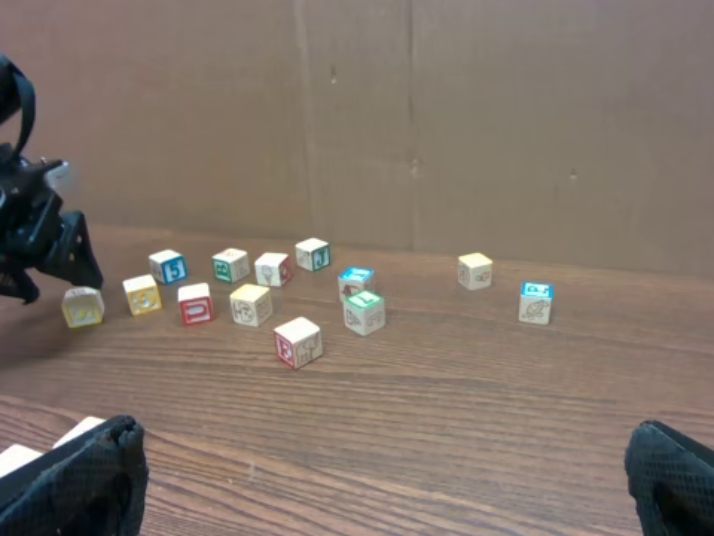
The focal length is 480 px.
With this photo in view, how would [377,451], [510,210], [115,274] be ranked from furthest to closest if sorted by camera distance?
1. [115,274]
2. [510,210]
3. [377,451]

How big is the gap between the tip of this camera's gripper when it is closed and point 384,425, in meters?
0.28

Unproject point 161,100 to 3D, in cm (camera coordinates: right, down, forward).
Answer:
(-27.5, -23.7, 70.5)

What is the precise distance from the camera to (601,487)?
11.46 inches

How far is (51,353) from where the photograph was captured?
47.7cm

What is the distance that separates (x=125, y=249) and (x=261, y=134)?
0.845ft

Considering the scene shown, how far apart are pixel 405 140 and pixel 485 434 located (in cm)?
37.2

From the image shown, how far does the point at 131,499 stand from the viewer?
9.3 cm

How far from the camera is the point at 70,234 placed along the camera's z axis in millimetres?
445

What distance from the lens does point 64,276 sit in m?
0.45

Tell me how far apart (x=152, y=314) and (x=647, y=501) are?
0.52 meters

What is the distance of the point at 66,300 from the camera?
50.9 cm

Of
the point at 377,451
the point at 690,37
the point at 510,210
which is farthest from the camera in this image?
the point at 510,210

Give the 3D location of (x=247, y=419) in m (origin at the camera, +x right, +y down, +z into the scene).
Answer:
(-0.082, 0.115, 0.376)

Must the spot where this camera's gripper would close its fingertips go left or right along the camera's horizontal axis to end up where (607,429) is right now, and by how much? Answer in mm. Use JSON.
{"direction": "right", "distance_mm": 174}

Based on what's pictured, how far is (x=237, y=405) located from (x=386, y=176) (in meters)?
0.35

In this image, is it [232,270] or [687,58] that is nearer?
[687,58]

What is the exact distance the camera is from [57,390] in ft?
1.40

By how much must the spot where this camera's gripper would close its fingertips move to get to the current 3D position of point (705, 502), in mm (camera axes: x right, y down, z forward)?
(45, 1, -27)

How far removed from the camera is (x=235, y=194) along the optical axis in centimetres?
72.1

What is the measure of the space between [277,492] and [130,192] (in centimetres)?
63.9

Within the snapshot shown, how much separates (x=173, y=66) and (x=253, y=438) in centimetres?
53.7

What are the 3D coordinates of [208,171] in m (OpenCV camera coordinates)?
(-0.214, -0.140, 0.724)

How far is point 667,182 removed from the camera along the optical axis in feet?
1.64

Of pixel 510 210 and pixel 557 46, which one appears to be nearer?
pixel 557 46

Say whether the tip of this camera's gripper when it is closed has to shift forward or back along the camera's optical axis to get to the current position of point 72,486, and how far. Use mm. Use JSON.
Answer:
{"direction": "back", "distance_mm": 18}

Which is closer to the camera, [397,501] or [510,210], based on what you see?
[397,501]
